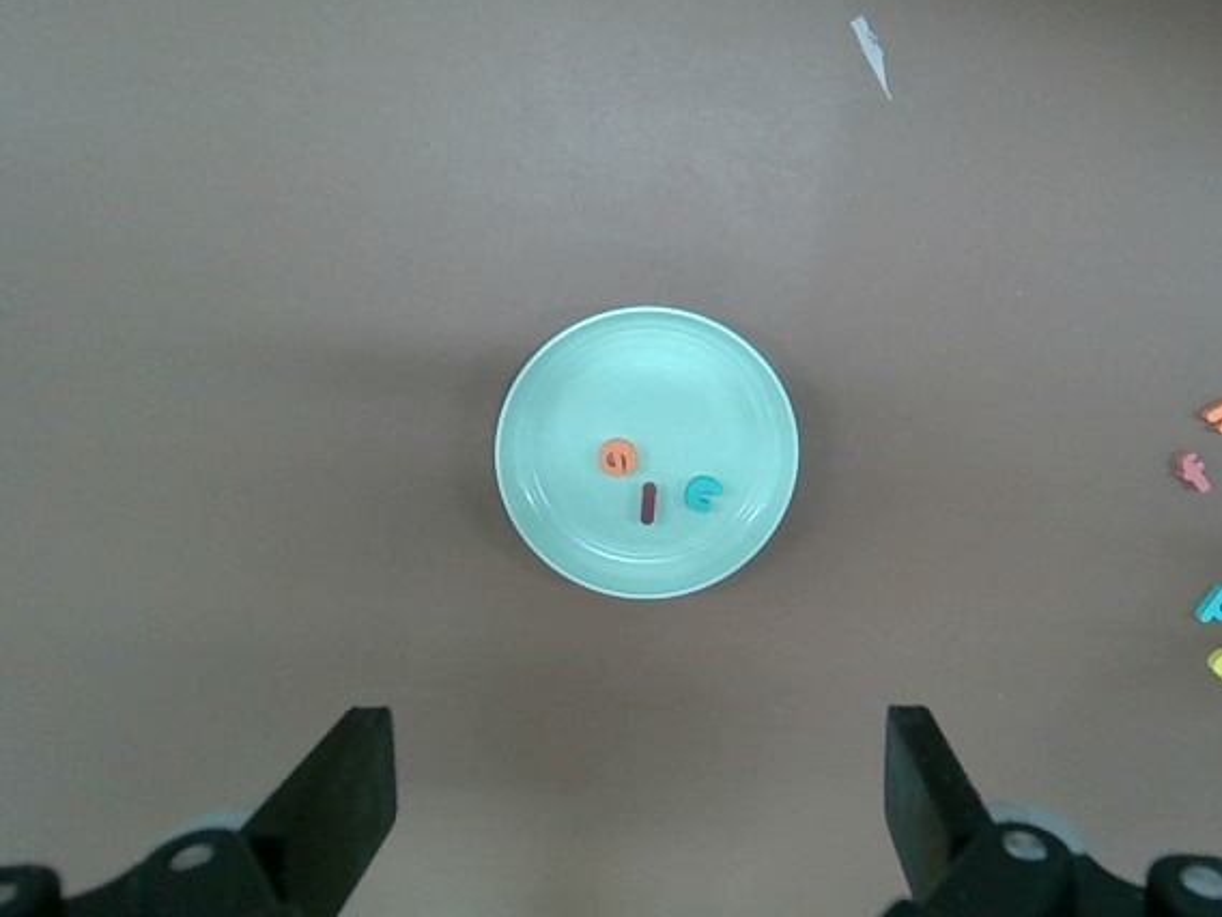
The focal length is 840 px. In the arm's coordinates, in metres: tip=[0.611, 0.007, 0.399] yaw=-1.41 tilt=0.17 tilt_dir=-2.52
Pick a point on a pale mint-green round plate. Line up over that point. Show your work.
Pale mint-green round plate: pixel (668, 379)
Where the gripper would land: (633, 362)
Error right in the image ≈ 0.022 m
Error up in the image ≈ -0.013 m
Image right, in the arm's axes = (cos(yaw), sin(yaw)) = (cos(-1.41), sin(-1.41)) = (0.160, -0.987)
Image up, in the arm's axes = (-sin(yaw), cos(yaw)) = (0.987, 0.160)
Move = error right × image right + error up × image up = 0.022 × (0.160, -0.987) + (-0.013) × (0.987, 0.160) = (-0.009, -0.024) m
New position = tip + move = (0.611, 0.007) + (-0.009, -0.024) = (0.602, -0.017) m
Distance to move = √((-0.009)² + (-0.024)²) = 0.026 m
Already lined up (within 0.02 m)? 0.026 ≥ 0.02, so no
